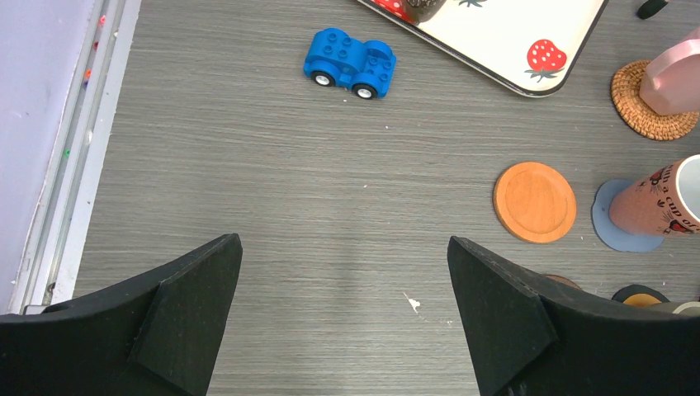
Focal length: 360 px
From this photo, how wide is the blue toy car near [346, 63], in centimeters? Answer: Around 5.0 centimeters
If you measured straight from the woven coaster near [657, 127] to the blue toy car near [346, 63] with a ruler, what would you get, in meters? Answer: Around 0.372 meters
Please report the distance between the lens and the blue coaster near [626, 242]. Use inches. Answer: Around 14.9 inches
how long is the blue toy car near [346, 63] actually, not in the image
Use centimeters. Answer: Around 9.2 centimeters
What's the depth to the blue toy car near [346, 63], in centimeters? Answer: Around 37.0 centimeters
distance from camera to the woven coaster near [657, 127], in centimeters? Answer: Around 41.4 centimeters
